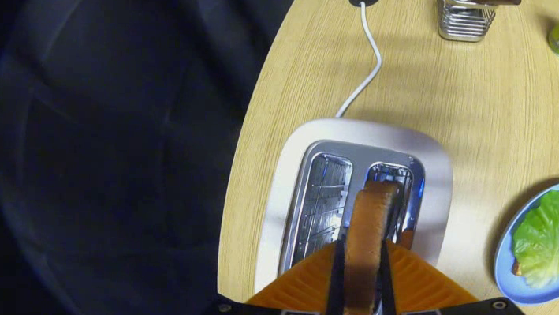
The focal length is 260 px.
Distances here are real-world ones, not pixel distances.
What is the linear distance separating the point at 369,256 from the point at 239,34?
809 millimetres

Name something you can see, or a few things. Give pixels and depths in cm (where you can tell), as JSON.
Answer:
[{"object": "white cable", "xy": [378, 60]}, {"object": "leafy greens", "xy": [552, 235], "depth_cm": 16.7}]

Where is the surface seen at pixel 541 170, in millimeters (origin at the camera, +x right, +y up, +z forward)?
(333, -30, 208)

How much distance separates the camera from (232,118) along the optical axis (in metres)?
0.810

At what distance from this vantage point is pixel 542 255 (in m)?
0.171

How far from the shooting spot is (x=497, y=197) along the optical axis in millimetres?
240

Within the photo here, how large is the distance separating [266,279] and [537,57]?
48.2 cm

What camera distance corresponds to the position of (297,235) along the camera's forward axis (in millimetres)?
183

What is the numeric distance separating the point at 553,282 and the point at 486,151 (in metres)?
0.258

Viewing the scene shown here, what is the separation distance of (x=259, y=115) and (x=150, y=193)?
374mm

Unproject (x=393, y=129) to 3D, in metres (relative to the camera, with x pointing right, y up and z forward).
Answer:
(0.075, 0.021, 0.157)

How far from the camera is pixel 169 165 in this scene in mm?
631

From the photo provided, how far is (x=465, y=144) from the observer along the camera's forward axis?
10.65 inches

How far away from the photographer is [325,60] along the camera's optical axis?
0.389 metres

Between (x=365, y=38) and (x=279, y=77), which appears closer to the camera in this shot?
(x=365, y=38)

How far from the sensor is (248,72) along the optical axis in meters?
0.827

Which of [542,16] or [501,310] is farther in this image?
[542,16]

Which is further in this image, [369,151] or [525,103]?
[525,103]
